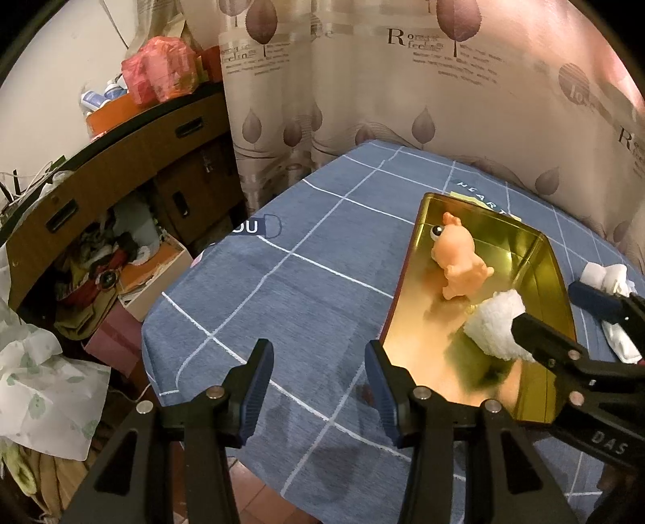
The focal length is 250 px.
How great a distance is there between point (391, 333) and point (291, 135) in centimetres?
63.8

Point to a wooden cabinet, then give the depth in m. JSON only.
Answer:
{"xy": [120, 169], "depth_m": 0.411}

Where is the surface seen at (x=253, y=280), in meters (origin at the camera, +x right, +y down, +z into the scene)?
(-0.065, 0.002, 0.245)

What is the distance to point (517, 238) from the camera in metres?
0.233

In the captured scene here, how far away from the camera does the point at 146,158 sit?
0.465 meters

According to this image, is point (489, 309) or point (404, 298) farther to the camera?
point (404, 298)

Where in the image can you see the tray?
[560, 290]

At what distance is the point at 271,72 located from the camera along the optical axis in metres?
0.430

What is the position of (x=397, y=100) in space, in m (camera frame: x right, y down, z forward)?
(0.170, -0.382, 0.412)

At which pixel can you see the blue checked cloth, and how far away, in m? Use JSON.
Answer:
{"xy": [306, 282], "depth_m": 0.242}

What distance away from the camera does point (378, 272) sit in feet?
0.810

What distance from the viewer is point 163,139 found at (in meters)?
0.483

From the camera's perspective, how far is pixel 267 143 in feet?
1.872

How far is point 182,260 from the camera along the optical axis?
2.339ft

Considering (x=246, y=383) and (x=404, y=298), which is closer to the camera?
(x=246, y=383)

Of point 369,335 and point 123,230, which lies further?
point 123,230

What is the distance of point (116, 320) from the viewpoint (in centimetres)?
60.7

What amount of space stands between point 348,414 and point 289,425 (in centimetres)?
4.2

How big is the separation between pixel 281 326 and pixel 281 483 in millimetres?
130

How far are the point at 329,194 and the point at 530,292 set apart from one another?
0.982 feet
